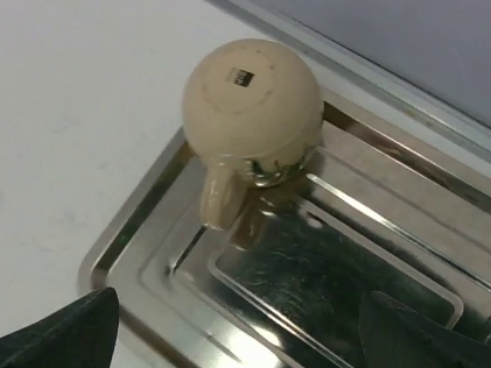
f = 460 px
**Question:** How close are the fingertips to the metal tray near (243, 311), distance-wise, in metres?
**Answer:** The fingertips are 0.209 metres from the metal tray near (243, 311).

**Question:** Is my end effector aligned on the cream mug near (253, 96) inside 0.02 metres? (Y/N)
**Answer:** N

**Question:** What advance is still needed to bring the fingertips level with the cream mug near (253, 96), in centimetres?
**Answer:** 17.9 centimetres in the pointing direction.

